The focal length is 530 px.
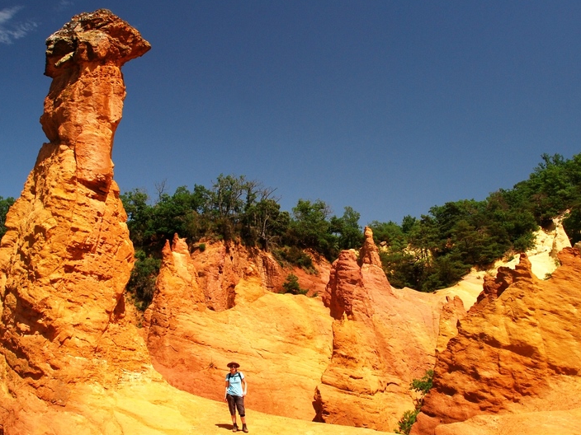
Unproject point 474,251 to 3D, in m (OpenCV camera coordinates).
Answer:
(11.78, 2.20, 34.30)

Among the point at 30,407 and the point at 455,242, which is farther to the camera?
the point at 455,242

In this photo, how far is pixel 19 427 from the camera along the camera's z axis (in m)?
8.73

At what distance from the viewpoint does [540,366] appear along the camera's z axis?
33.2 feet

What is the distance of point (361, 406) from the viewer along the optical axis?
12.5 m

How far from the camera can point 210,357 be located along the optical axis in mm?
16581

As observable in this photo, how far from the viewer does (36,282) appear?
9.74 m

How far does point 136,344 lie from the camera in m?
11.2

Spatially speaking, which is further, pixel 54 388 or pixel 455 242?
pixel 455 242

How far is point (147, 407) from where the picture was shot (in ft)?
32.5

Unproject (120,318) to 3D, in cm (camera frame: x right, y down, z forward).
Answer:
(-359, 213, 1119)

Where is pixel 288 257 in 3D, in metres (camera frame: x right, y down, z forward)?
(-0.18, 3.39, 45.10)

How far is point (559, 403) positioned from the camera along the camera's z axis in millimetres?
9557

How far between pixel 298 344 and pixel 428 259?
20.6m

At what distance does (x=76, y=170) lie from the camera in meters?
10.9

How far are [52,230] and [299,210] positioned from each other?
41.7 metres

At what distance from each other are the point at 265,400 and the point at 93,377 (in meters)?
6.76

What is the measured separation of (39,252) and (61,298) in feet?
3.17

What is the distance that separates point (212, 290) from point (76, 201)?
27.3 metres

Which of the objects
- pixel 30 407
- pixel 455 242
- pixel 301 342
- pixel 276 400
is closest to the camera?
pixel 30 407

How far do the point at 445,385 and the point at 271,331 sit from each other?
898cm

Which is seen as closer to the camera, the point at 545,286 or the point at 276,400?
the point at 545,286

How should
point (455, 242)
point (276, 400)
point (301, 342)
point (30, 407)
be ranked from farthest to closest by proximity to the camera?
point (455, 242) → point (301, 342) → point (276, 400) → point (30, 407)
